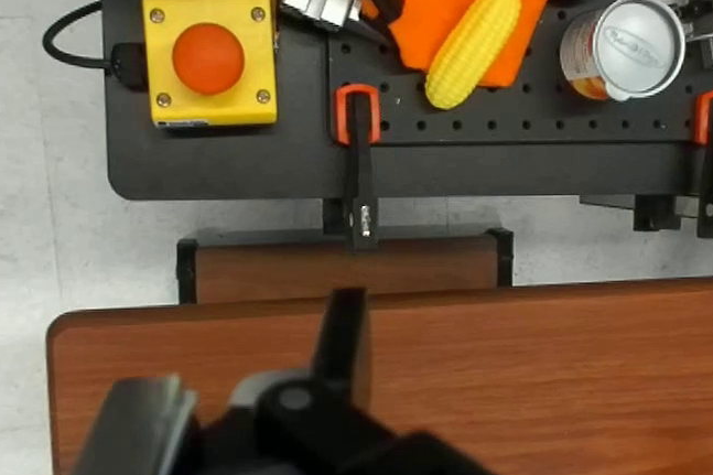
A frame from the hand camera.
| measured distance the black cart @ column 515, row 173 to the can @ column 624, row 45 | 4.7 in |
| the can @ column 624, row 45 grasp width | 3.4 in |
| the black cart @ column 515, row 173 distance from viewpoint | 23.2 in |
